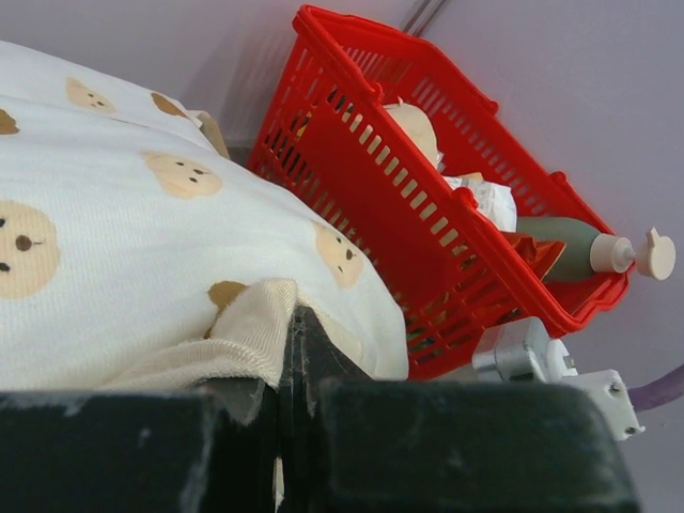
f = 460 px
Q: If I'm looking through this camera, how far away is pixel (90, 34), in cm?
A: 45.1 cm.
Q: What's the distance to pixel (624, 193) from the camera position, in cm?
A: 63.1 cm.
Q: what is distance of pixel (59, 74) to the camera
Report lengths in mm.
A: 296 mm.
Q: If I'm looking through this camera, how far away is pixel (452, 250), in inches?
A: 18.4 in.
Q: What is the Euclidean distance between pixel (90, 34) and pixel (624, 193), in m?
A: 0.666 m.
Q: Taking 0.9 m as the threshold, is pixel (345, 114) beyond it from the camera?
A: No.
